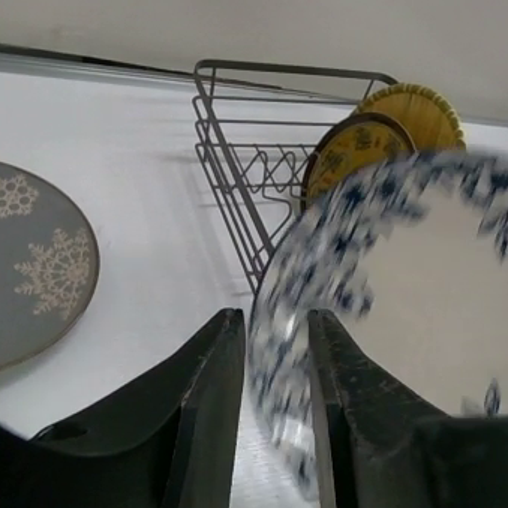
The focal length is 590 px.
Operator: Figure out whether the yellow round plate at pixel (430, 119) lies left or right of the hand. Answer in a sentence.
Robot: The side of the gripper that the yellow round plate at pixel (430, 119) is on is the right.
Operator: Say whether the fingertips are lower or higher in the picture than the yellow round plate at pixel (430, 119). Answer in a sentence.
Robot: In the picture, the fingertips appear lower than the yellow round plate at pixel (430, 119).
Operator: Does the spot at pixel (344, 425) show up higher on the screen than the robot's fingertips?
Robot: No.
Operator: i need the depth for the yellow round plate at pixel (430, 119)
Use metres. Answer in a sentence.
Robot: From the viewpoint of this photo, the yellow round plate at pixel (430, 119) is 0.542 m away.
